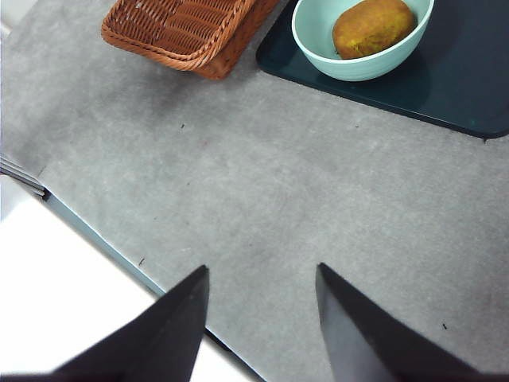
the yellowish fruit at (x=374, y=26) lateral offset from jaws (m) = right: 0.097
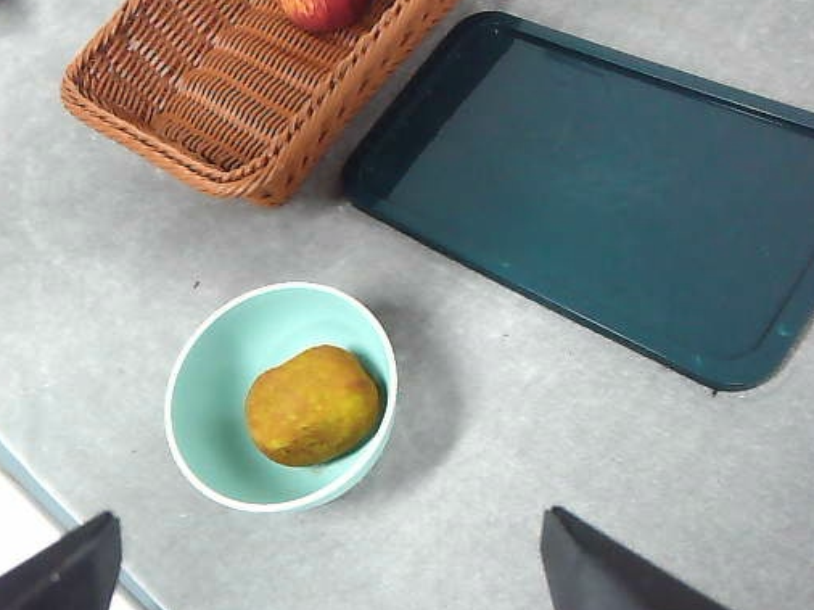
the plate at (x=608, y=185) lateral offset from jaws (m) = right: 0.155
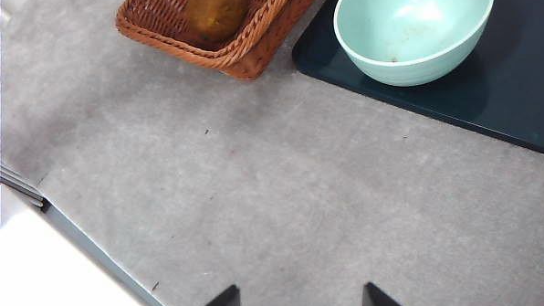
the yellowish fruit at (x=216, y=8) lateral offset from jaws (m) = left: 0.083
